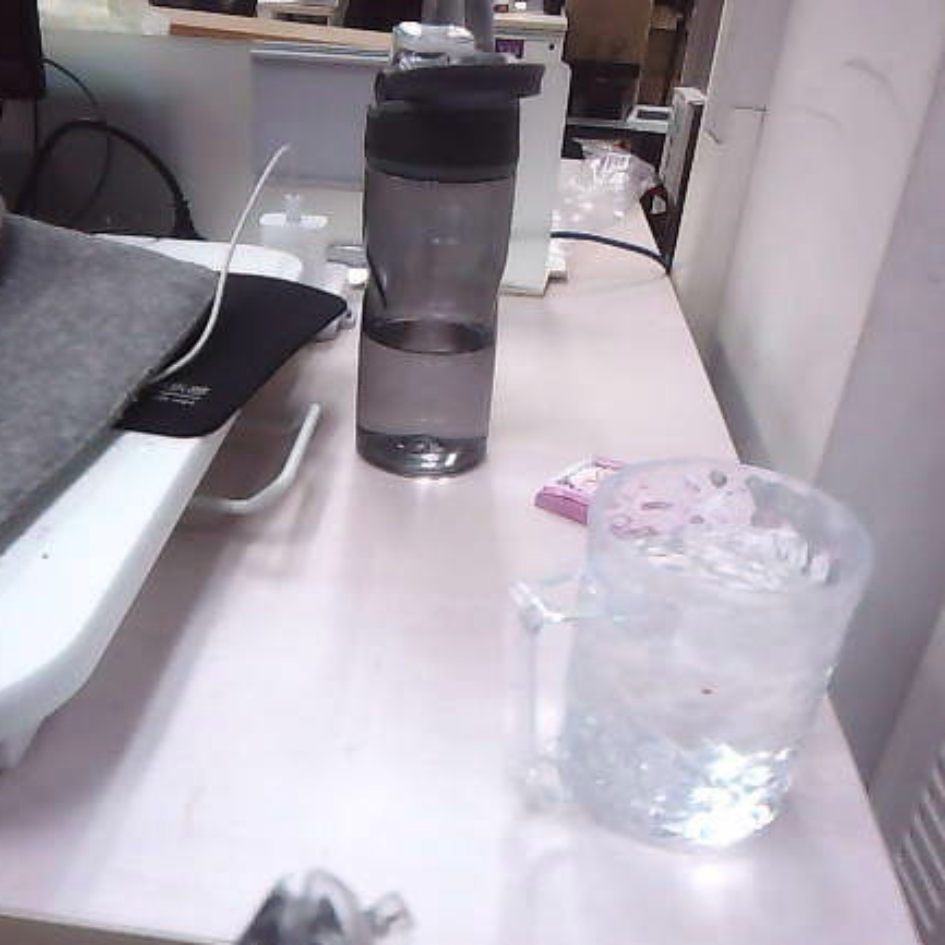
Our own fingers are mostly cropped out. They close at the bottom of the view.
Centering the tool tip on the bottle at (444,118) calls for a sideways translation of 3 cm right.
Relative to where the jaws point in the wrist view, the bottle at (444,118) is 3 cm up.
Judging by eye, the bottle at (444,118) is 42 cm from the camera.
